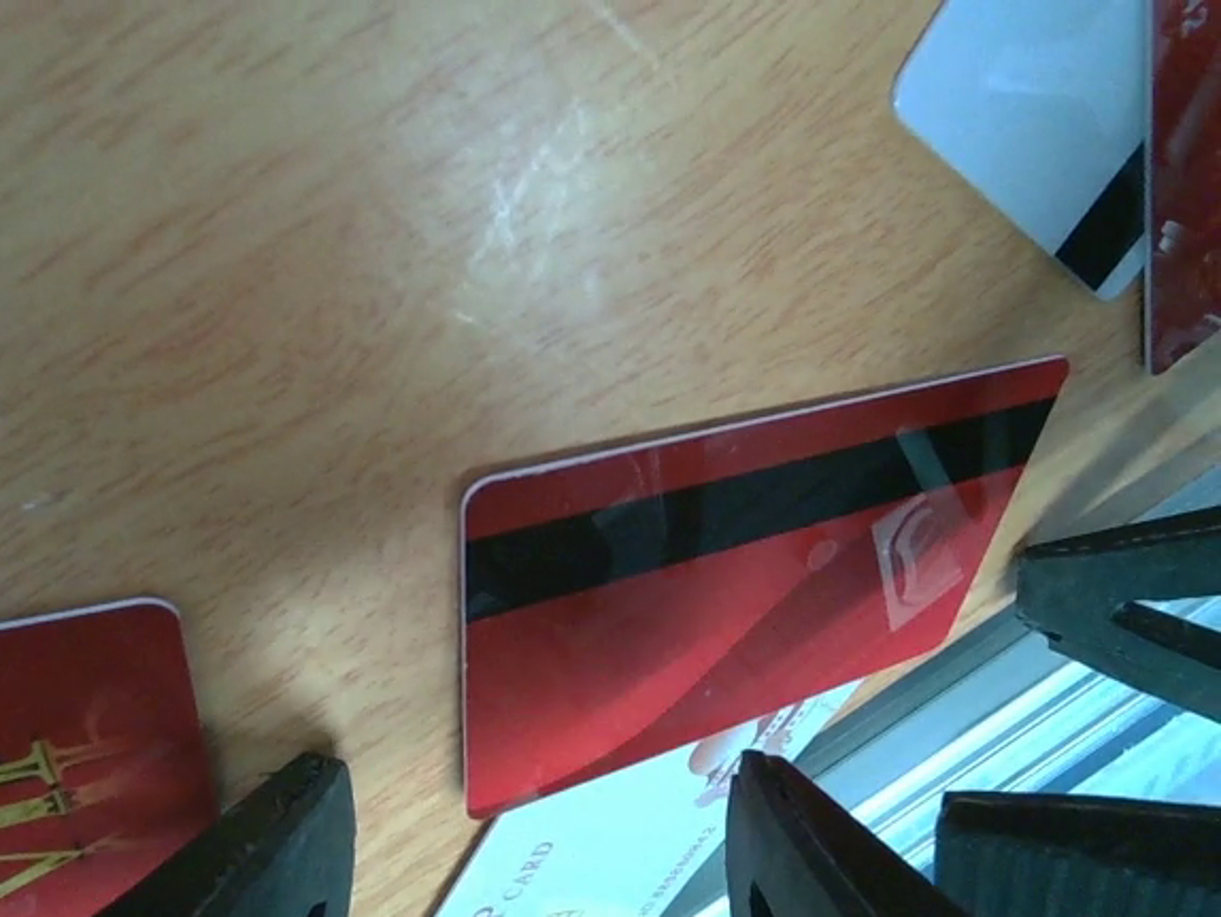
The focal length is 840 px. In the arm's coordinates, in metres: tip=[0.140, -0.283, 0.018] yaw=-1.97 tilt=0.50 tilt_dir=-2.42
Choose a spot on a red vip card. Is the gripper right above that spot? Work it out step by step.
Red vip card: at (671, 590)
Where the gripper would land: (501, 728)
Error right in the image ≈ 0.022 m
Error up in the image ≈ 0.015 m
Image right, in the arm's axes = (cos(yaw), sin(yaw)) = (cos(-1.97), sin(-1.97)) = (-0.389, -0.921)
Image up, in the arm's axes = (-sin(yaw), cos(yaw)) = (0.921, -0.389)
Move = error right · image right + error up · image up = 0.022 · (-0.389, -0.921) + 0.015 · (0.921, -0.389) = (0.005, -0.026) m
New position = tip + move = (0.140, -0.283) + (0.005, -0.026) = (0.145, -0.309) m
Distance to move = √(0.005² + (-0.026)²) = 0.026 m
Lined up (within 0.02 m)? 0.026 ≥ 0.02, so no
